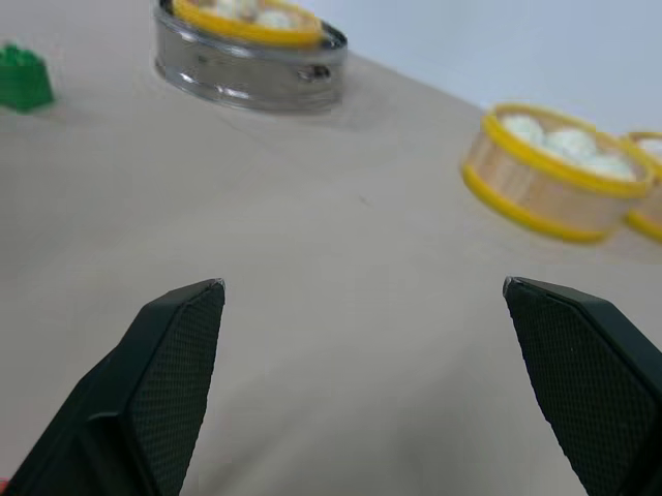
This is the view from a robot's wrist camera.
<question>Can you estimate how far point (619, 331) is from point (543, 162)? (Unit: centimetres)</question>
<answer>Straight line: 28.8 cm.</answer>
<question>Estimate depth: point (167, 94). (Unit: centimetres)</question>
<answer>It's about 39.4 cm away.</answer>
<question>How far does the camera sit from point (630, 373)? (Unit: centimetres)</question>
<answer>Maybe 6.0 cm.</answer>
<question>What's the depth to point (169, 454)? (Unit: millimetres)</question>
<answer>It's roughly 67 mm from the lens.</answer>
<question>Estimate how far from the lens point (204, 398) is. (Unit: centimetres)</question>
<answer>That's 8.6 cm.</answer>
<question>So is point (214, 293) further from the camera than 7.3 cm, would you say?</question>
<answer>yes</answer>
